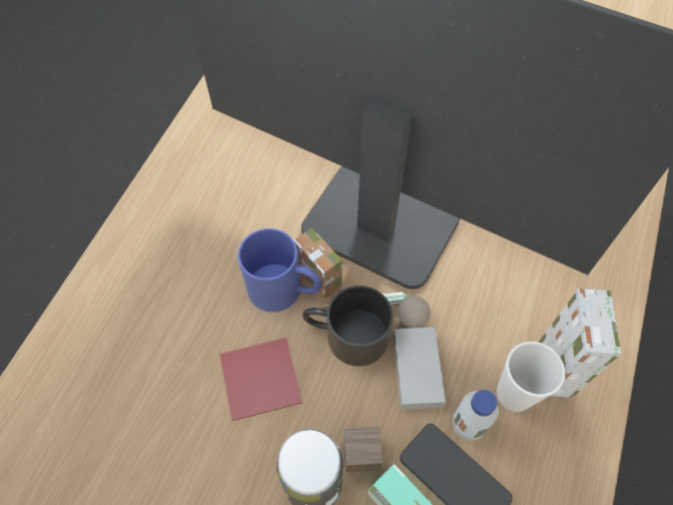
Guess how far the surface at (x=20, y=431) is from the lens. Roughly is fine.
The depth is 85 centimetres.
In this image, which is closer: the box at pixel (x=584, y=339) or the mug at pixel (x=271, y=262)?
The box, by the look of it.
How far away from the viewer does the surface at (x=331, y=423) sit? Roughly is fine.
86 centimetres from the camera.
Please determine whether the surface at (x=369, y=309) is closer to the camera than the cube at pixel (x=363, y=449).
Nope.
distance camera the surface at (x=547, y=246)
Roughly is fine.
Approximately 84 centimetres.
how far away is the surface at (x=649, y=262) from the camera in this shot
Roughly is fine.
99 centimetres, roughly.
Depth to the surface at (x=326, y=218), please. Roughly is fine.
Roughly 101 centimetres from the viewpoint.
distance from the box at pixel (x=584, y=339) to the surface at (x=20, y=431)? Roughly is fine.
I'd say 75 centimetres.
